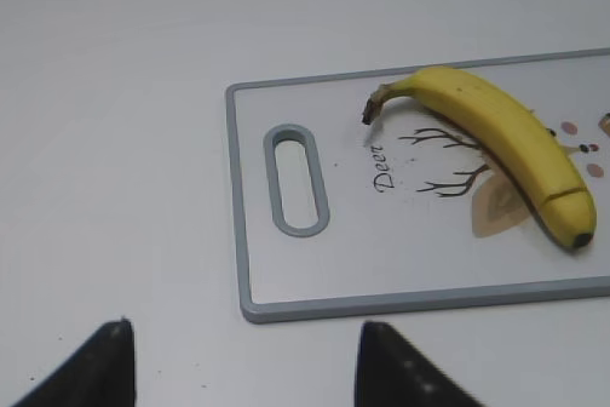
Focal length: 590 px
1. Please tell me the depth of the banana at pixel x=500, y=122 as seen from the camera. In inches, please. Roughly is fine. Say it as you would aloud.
Sixteen inches.
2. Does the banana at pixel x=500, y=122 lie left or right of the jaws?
Right.
